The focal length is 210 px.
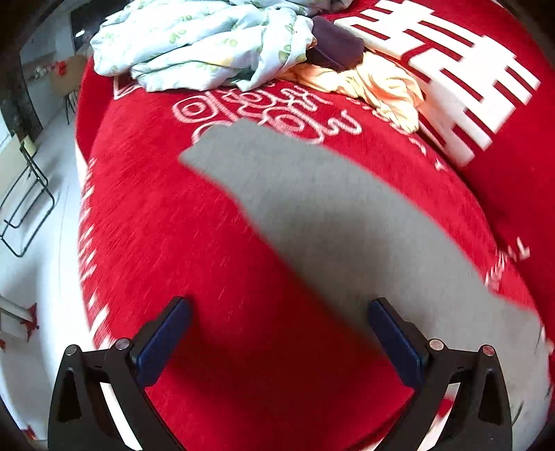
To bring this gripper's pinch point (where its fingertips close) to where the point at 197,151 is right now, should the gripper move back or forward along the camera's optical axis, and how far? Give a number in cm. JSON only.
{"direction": "forward", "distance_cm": 2.3}

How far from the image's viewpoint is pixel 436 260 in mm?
129

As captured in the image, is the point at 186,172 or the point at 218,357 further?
the point at 186,172

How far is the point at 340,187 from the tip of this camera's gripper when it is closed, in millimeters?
86

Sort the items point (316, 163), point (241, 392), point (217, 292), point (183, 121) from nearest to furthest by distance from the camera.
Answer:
point (241, 392) → point (217, 292) → point (316, 163) → point (183, 121)

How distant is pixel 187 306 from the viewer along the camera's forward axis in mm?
97

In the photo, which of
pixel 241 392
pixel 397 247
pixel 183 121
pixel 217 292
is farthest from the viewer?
pixel 183 121

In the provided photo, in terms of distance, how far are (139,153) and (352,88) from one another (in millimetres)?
324

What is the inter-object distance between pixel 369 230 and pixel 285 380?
106 millimetres

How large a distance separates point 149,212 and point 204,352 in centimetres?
9.7

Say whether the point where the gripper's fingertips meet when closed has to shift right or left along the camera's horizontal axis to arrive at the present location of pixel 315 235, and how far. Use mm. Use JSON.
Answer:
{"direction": "right", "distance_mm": 22}

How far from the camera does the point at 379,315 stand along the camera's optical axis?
93 mm

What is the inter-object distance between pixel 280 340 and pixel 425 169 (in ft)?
0.77

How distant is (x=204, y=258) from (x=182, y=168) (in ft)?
0.26

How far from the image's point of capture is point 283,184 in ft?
0.47

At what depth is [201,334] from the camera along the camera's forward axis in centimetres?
9.4

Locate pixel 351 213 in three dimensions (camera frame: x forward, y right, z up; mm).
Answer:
(139, 49, 16)

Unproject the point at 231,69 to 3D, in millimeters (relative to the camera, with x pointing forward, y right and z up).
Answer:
(199, -59, 206)

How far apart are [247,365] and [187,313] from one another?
40mm

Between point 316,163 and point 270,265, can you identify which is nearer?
point 270,265

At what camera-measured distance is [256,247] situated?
0.12 m

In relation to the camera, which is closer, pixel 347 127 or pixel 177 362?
pixel 177 362

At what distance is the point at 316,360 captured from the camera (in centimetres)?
9.4

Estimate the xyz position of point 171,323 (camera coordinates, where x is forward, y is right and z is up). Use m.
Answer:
(0.082, -0.049, -0.039)

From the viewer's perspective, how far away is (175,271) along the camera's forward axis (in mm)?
109

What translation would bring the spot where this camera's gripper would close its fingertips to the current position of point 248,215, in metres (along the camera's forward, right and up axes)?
(0.000, -0.019, 0.048)

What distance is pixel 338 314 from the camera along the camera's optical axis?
10.7cm
